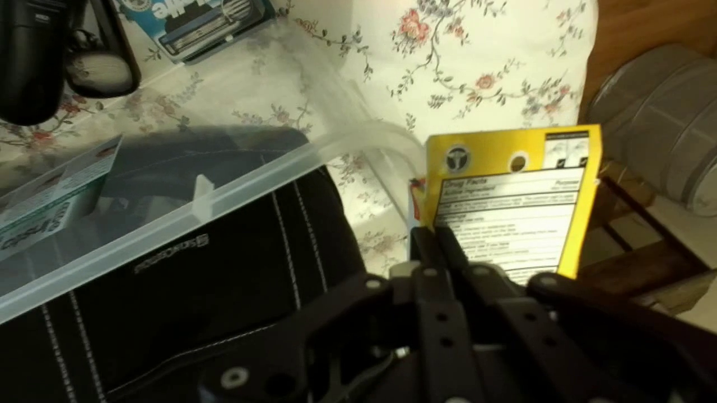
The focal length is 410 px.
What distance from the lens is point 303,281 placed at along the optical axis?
377mm

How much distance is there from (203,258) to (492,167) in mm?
288

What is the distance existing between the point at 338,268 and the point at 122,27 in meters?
0.29

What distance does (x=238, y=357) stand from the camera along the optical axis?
9.0 centimetres

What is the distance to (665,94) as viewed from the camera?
1393 mm

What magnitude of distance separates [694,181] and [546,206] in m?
1.54

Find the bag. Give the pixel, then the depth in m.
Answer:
[196,291], 0.359 m

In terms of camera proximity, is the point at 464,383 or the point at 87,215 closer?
the point at 464,383

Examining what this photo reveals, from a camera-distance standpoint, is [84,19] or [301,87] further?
[301,87]

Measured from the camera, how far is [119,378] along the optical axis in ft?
1.20

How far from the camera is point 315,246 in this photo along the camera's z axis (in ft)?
1.31

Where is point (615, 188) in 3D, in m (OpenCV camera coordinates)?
(1.172, -0.076, 1.897)

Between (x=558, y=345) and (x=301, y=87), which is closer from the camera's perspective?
(x=558, y=345)

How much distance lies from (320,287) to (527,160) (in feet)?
0.86

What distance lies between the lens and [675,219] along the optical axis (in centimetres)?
193.7

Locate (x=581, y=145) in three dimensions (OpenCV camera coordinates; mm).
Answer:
(85, -23, 158)

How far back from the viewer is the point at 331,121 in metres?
0.48

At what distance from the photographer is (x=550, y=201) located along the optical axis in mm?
167
